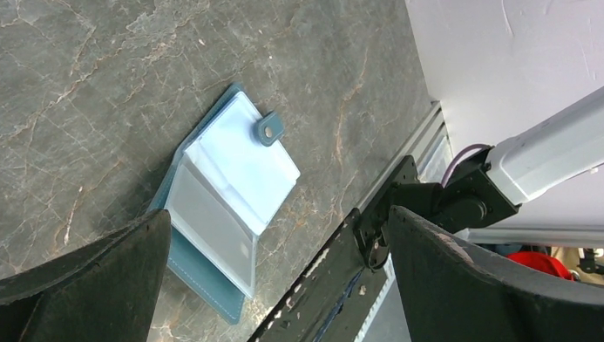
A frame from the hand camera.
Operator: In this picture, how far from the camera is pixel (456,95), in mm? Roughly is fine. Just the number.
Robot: 708
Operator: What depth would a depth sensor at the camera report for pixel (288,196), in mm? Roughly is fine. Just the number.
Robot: 354
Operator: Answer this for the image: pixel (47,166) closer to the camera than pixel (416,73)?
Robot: Yes
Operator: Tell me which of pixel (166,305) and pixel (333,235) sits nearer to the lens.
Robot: pixel (166,305)
